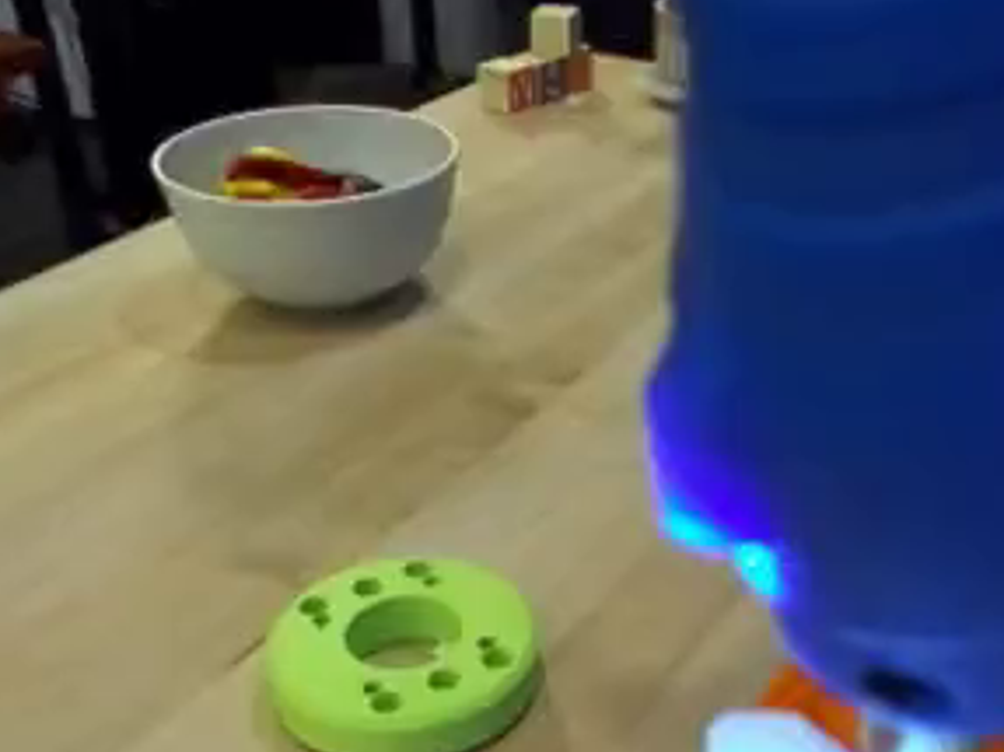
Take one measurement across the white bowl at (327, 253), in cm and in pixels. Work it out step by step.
Physical size ≈ 13.2 cm
Edge pixels: (169, 206), (449, 206)
Size in pixels = 449 - 169 = 280 px
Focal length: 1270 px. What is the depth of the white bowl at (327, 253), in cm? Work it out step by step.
Depth = focal length · physical size / size in pixels = 1270 · 13.2 / 280 = 59.9 cm
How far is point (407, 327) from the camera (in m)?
0.650
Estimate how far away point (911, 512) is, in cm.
7.9
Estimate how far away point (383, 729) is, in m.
0.383
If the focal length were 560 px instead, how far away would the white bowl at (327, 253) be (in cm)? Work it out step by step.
Depth = focal length · physical size / size in pixels = 560 · 13.2 / 280 = 26.4 cm
